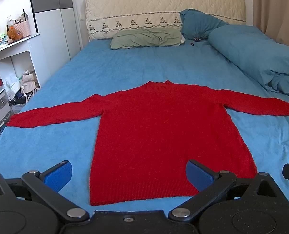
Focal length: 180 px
Checking the folded blue duvet at pixel (261, 61) against the red long-sleeved sweater at pixel (161, 132), the one with less depth is the red long-sleeved sweater.
From the camera's viewpoint, the closer of the blue pillow at pixel (197, 21) and the blue bed sheet at pixel (54, 144) is the blue bed sheet.
The distance between the camera and the surface at (202, 35) comes out to 59.4 in.
Looking through the camera, the headboard at pixel (131, 6) is about 62.3 in away.
